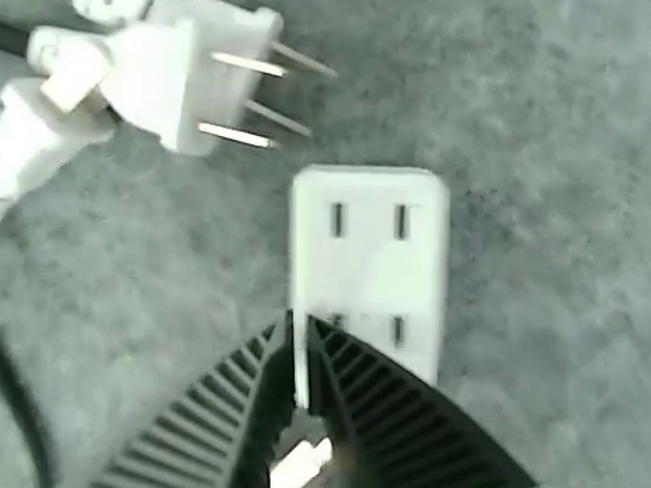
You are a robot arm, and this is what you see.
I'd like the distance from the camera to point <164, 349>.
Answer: 5.7 inches.
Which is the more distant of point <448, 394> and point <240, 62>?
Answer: Point <448, 394>.
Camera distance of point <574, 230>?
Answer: 5.5 inches.
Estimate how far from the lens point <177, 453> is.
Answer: 3.5 inches.
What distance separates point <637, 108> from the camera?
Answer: 5.3 inches.
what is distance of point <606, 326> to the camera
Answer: 5.6 inches.
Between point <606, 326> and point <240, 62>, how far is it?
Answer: 3.9 inches.
